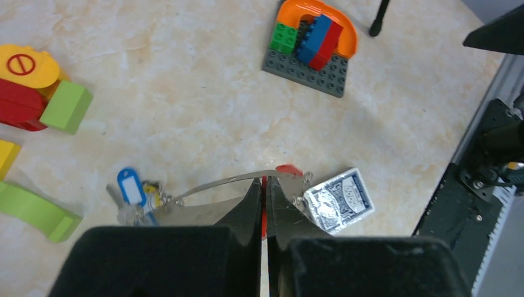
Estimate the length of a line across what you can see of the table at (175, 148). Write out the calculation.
Real span ~ 60.1 cm
Opposite edges: (22, 148), (455, 148)
Apparent span = 455 - 22 = 433 px
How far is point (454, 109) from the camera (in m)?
0.467
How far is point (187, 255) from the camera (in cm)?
3.2
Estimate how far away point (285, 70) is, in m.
0.378
